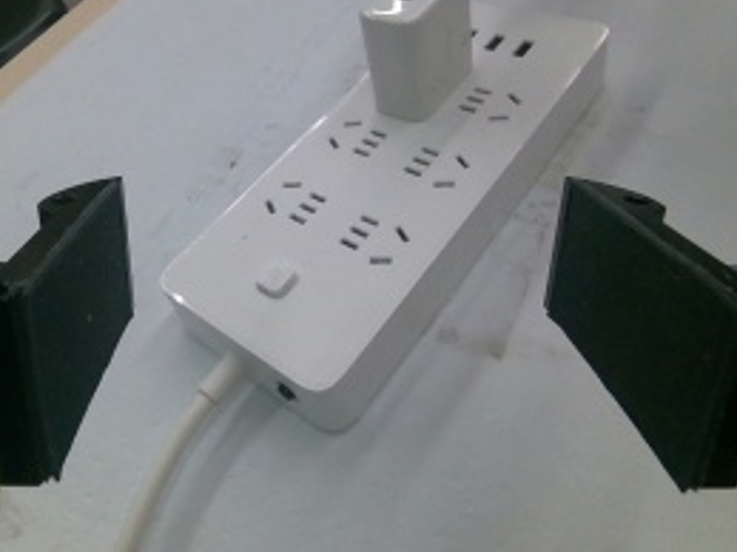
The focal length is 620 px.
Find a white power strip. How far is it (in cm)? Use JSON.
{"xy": [311, 285], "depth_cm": 21.8}
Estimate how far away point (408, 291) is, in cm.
20.7
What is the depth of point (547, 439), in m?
0.193
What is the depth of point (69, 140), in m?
0.373
